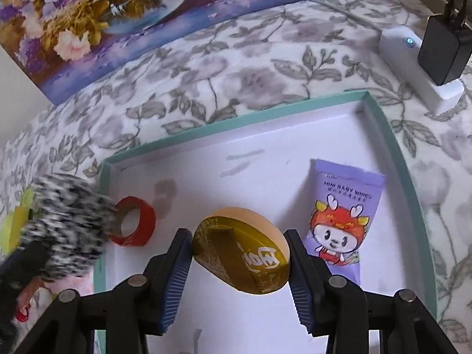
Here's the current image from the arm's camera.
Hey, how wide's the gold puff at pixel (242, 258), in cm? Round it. 5 cm wide.
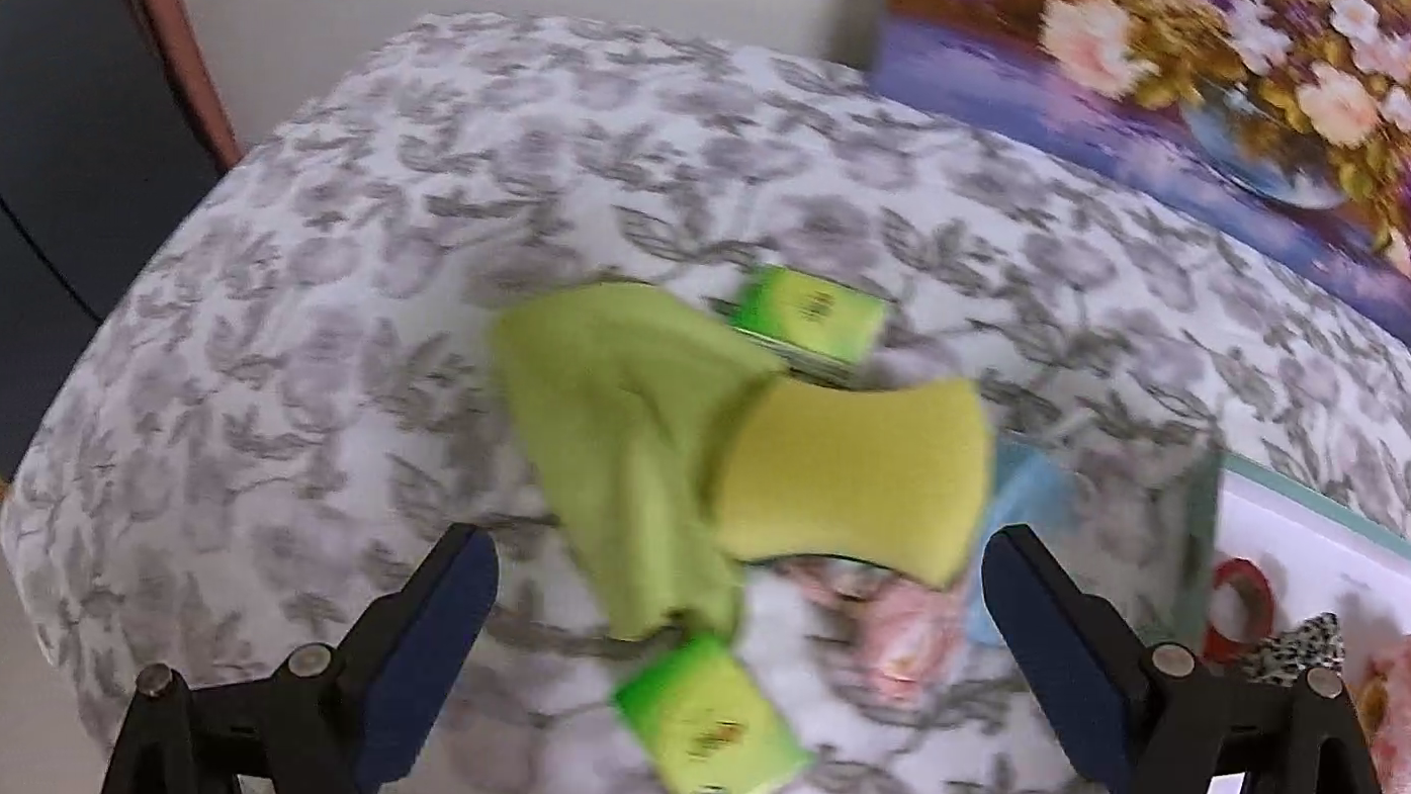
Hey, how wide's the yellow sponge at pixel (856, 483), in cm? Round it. 6 cm wide.
